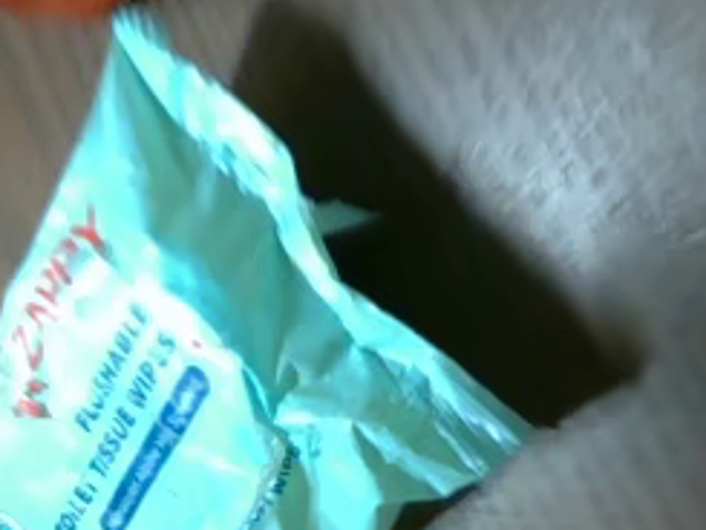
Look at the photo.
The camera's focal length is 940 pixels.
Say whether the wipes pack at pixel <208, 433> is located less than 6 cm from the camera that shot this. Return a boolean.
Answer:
false
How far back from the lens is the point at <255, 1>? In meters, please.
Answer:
about 0.152 m
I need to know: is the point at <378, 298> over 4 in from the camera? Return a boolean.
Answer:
true
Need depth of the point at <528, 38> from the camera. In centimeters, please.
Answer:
about 12.2 cm
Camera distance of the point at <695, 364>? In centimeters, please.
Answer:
about 11.6 cm
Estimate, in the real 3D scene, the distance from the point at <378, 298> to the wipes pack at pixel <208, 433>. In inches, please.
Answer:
about 1.3 in
